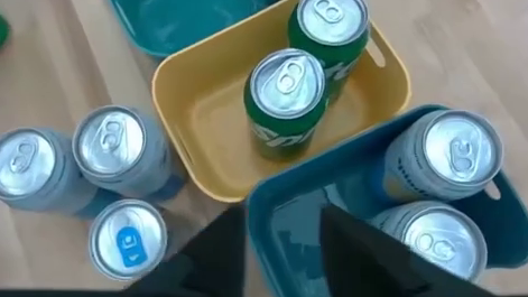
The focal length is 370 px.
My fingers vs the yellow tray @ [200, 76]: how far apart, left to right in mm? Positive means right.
-59
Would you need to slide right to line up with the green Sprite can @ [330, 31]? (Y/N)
Y
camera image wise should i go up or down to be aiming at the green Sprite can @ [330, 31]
up
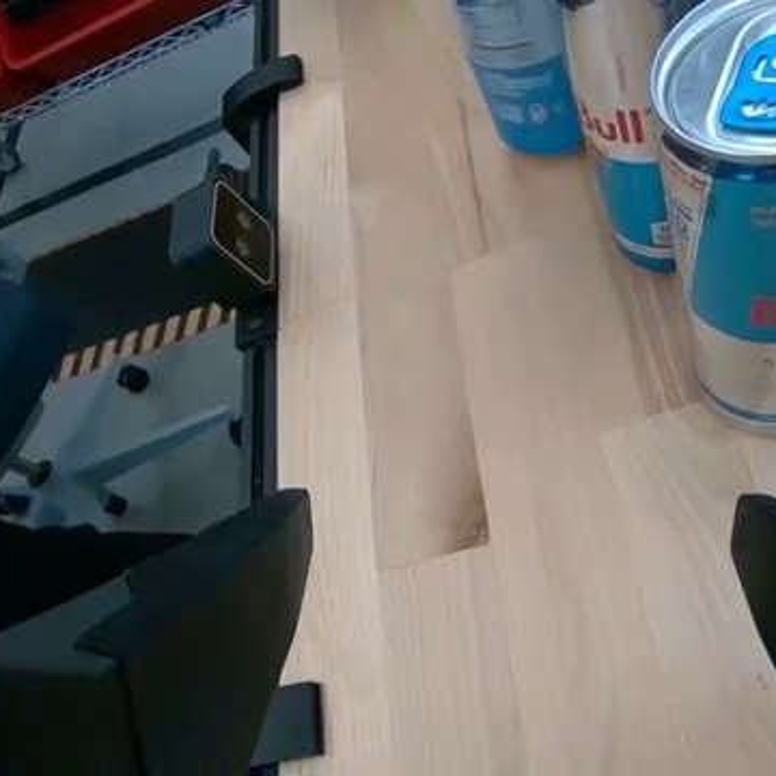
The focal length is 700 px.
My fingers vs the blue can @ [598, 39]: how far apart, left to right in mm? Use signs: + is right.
29
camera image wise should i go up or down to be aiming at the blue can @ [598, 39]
up
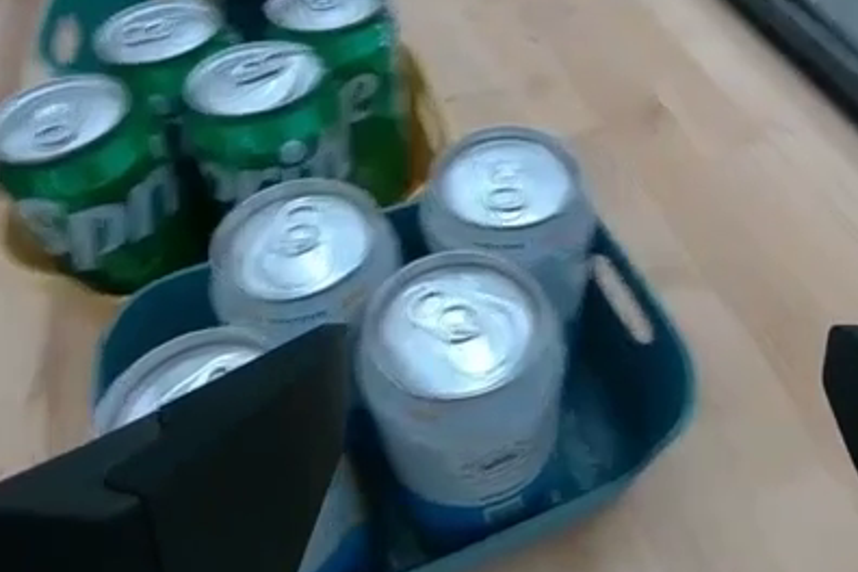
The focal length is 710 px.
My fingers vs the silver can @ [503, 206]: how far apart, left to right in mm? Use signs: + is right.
-16
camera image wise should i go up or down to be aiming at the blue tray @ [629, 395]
down
